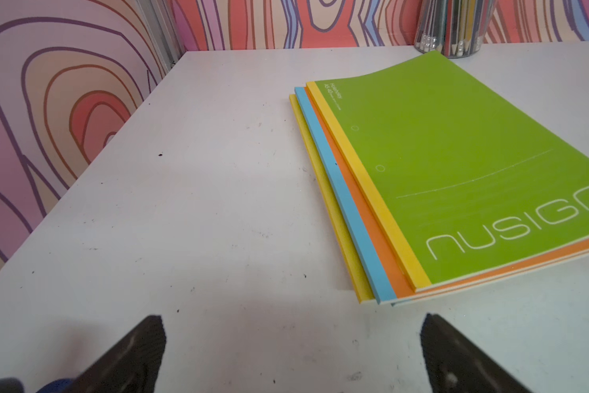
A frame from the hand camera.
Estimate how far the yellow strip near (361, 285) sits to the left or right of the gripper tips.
It's 41 mm to the right.
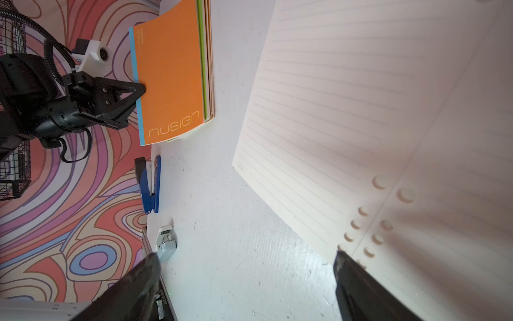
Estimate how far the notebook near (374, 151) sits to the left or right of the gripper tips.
It's 77 mm to the right.
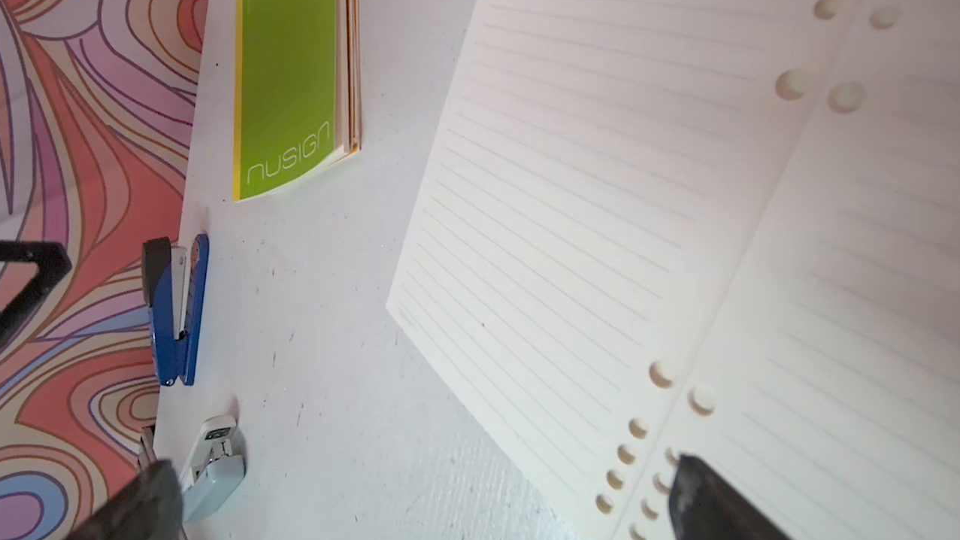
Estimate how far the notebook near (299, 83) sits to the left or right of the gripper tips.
It's 99 mm to the left.
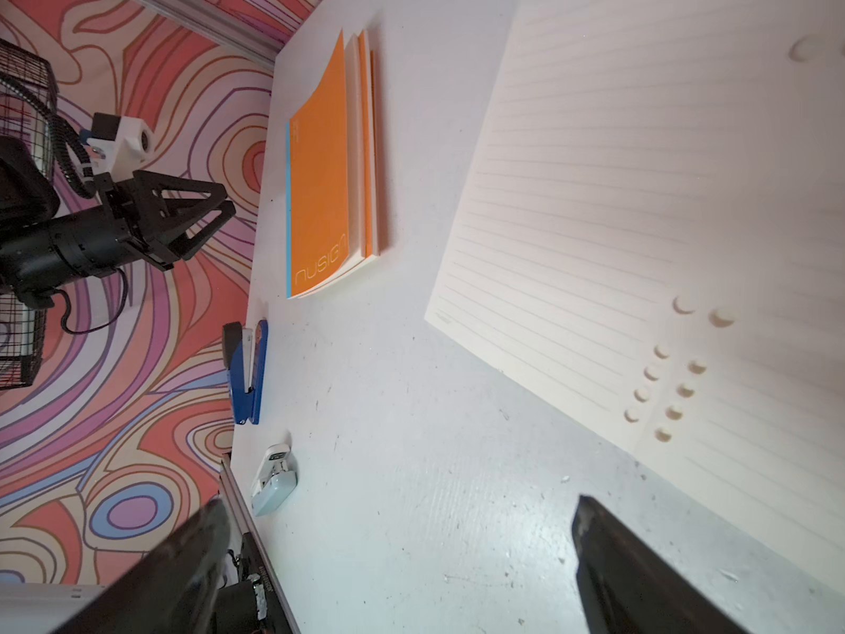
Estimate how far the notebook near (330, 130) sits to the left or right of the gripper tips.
It's 81 mm to the left.
